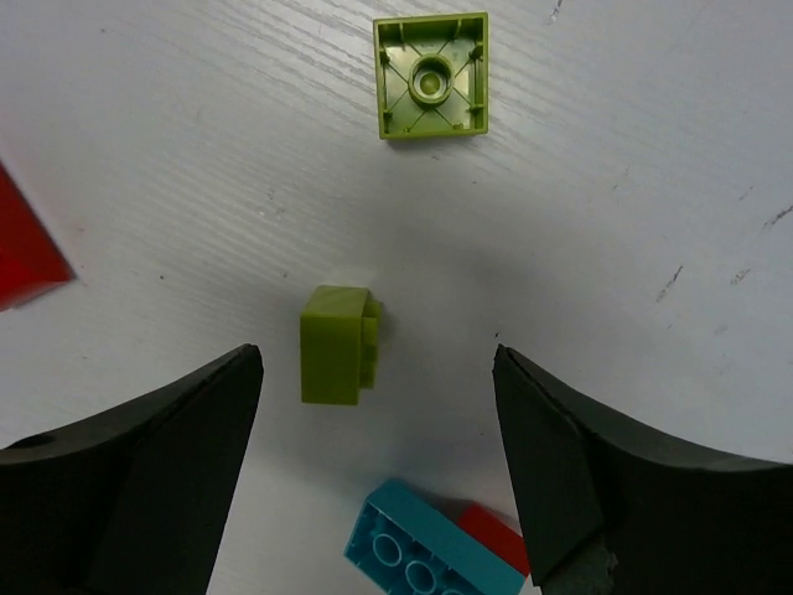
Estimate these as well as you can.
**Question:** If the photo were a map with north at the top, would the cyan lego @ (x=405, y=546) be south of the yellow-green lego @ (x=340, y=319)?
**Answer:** yes

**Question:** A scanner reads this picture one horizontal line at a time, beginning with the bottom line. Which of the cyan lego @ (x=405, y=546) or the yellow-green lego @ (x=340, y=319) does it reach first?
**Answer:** the cyan lego

